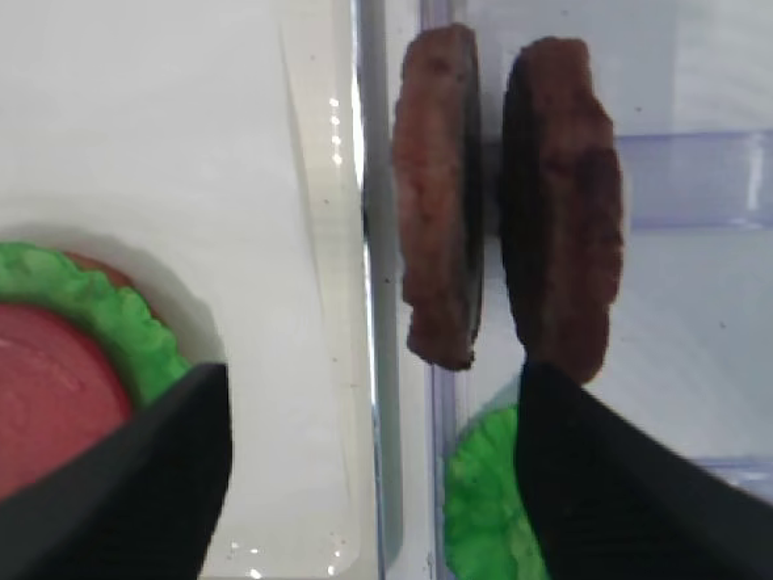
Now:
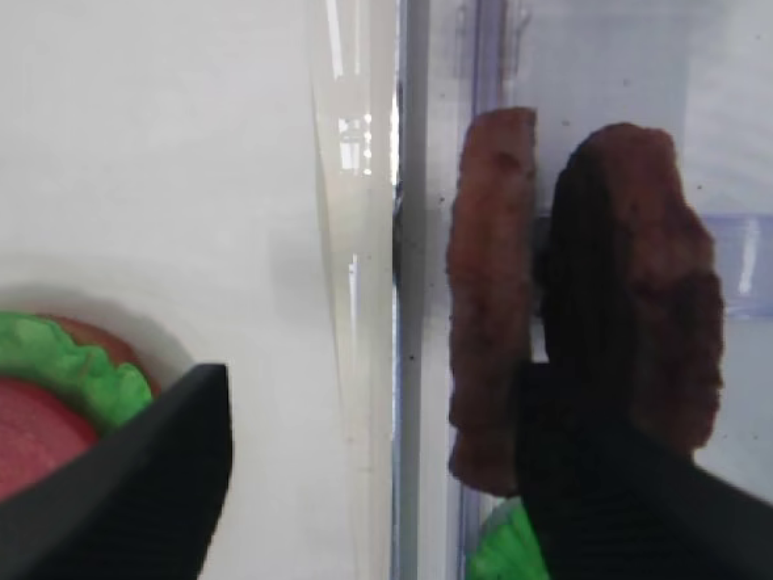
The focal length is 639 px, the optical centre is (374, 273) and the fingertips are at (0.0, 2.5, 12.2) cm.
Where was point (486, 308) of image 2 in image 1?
[423, 189]
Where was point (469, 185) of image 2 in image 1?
[408, 88]
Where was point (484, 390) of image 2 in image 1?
[427, 263]
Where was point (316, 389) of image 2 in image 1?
[300, 312]
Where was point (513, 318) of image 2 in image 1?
[447, 197]
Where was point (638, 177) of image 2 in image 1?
[553, 75]
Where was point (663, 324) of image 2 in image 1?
[570, 193]
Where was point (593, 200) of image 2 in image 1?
[522, 105]
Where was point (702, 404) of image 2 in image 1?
[607, 261]
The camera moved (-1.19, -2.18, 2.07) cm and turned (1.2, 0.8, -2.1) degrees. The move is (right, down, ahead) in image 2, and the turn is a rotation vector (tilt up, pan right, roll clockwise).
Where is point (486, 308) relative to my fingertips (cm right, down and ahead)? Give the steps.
In image 1: (423, 189)
Lens distortion: small
Without the rotation = (423, 189) rotated by (-1.2, -0.8, 2.1) degrees = (417, 204)
Disparity in y = 204 − 308 = -104 px
Pixels from centre = 204 − 273 = -69 px
Depth = (focal length × move down − pixels from centre × move ahead) ÷ disparity = (639 × (-2.18) − (-69) × 2.07) ÷ (-104) = (-1393.02 − (-142.83)) ÷ (-104) = -1250.19 ÷ (-104) = 12.0 cm
Right of the camera = (x − centre x) × depth ÷ focal length = (486 − 374) × 12.0 ÷ 639 = 2.1 cm
Down from the camera = (y − centre y) × depth ÷ focal length = (308 − 273) × 12.0 ÷ 639 = 0.7 cm
From the fingertips = (right, down, depth) − fingertips = (2.1, 0.7, 12.0) − (0.0, 2.5, 12.2) = (2.1, -1.8, -0.2) cm
Is that point where the fingertips would close? no
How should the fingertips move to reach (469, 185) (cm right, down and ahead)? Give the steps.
In image 1: (408, 88)
Lens distortion: small
Without the rotation = (408, 88) rotated by (-1.2, -0.8, 2.1) degrees = (405, 104)
Disparity in y = 104 − 185 = -81 px
Pixels from centre = 104 − 273 = -169 px
Depth = (focal length × move down − pixels from centre × move ahead) ÷ disparity = (639 × (-2.18) − (-169) × 2.07) ÷ (-81) = (-1393.02 − (-349.83)) ÷ (-81) = -1043.19 ÷ (-81) = 12.9 cm
Right of the camera = (x − centre x) × depth ÷ focal length = (469 − 374) × 12.9 ÷ 639 = 1.9 cm
Down from the camera = (y − centre y) × depth ÷ focal length = (185 − 273) × 12.9 ÷ 639 = -1.8 cm
From the fingertips = (right, down, depth) − fingertips = (1.9, -1.8, 12.9) − (0.0, 2.5, 12.2) = (1.9, -4.3, 0.7) cm
Is that point where the fingertips would close? no
